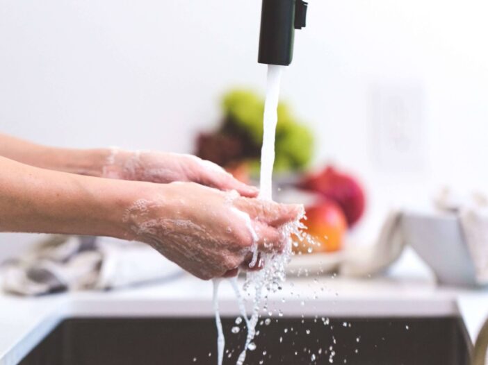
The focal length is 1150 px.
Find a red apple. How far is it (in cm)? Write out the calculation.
Pixel: (338, 191)
Edges: (311, 174), (363, 209)
Size in pixels = sqrt((363 - 311)^2 + (209 - 174)^2) = 63 px
True size: about 8.3 cm
Distance = focal length * true size / size in pixels = 1150 * 8.3 / 63 = 151.5 cm
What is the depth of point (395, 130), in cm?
158.4
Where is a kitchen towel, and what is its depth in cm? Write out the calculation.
Pixel: (376, 250)
Edges: (346, 275), (401, 218)
Size in pixels = sqrt((401 - 346)^2 + (275 - 218)^2) = 79 px
True size: about 8.8 cm
Distance = focal length * true size / size in pixels = 1150 * 8.8 / 79 = 128.1 cm
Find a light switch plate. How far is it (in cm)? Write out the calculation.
Pixel: (398, 127)
Edges: (395, 84), (402, 170)
Size in pixels = sqrt((402 - 395)^2 + (170 - 84)^2) = 86 px
True size: about 12.0 cm
Distance = focal length * true size / size in pixels = 1150 * 12.0 / 86 = 160.5 cm
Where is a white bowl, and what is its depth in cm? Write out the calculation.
Pixel: (441, 246)
Edges: (409, 212), (473, 285)
Size in pixels = sqrt((473 - 409)^2 + (285 - 212)^2) = 97 px
True size: about 10.3 cm
Distance = focal length * true size / size in pixels = 1150 * 10.3 / 97 = 122.1 cm
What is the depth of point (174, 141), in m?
1.59
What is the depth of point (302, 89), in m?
1.60
